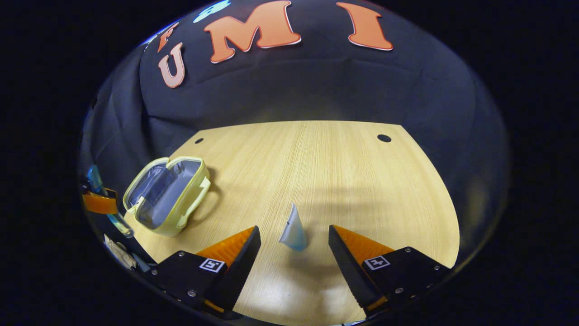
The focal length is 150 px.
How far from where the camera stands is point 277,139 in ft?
1.70

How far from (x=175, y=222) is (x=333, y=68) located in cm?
68.8

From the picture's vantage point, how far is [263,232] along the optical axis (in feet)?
0.86

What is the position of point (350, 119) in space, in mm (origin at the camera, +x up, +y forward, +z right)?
(227, 540, 251)

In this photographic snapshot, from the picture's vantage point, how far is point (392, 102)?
1.349 feet

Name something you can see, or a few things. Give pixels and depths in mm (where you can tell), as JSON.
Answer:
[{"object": "suitcase", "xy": [167, 194], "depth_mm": 357}, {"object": "small blue-and-white tube", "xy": [292, 231]}]

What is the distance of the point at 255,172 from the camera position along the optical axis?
0.41 metres

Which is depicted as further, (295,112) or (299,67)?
(295,112)

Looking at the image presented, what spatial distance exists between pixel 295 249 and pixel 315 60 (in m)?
0.59

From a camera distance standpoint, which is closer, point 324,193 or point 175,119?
point 324,193

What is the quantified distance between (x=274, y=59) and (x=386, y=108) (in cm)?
47.1

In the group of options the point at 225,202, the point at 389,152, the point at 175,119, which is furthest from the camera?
the point at 175,119

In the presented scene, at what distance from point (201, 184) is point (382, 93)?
690 mm

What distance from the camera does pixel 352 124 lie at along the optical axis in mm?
528

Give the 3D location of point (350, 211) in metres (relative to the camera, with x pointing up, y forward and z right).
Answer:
(-0.102, 0.268, 0.124)

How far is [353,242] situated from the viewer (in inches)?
4.11

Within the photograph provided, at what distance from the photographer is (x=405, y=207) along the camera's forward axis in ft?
0.79

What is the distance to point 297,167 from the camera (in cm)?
39.4
